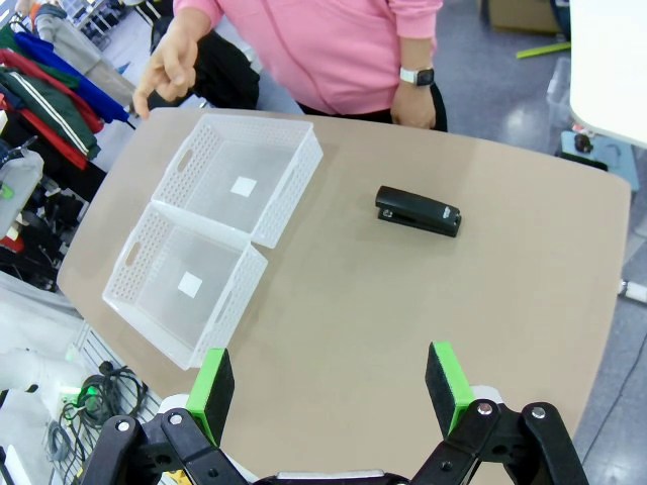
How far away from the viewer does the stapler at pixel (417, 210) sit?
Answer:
46.8 cm
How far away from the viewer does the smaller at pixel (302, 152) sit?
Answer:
56.3 cm
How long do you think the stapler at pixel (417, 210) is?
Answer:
11.6 cm
